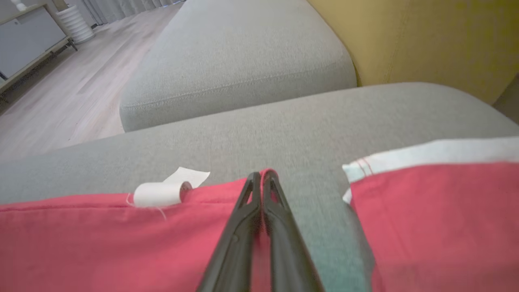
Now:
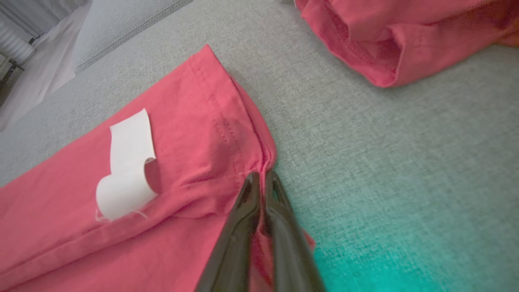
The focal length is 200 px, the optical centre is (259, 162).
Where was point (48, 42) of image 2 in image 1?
[108, 33]
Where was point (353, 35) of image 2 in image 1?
out of view
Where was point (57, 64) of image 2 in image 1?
[108, 57]
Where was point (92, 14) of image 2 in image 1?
[155, 57]
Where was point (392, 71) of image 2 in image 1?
out of view
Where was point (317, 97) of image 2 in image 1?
out of view
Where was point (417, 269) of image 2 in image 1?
out of view
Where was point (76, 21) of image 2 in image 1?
[139, 23]
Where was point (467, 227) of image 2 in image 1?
out of view
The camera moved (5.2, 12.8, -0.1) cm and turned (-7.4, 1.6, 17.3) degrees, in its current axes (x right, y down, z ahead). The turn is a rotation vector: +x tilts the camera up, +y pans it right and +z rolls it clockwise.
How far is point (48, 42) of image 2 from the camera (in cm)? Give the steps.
Match in image 1: (108, 33)
Lens distortion: too large to triangulate
Estimated depth ~ 216.2 cm
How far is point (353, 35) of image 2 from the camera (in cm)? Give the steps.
Match in image 1: out of view, so can't triangulate
Estimated depth ~ 9.3 cm
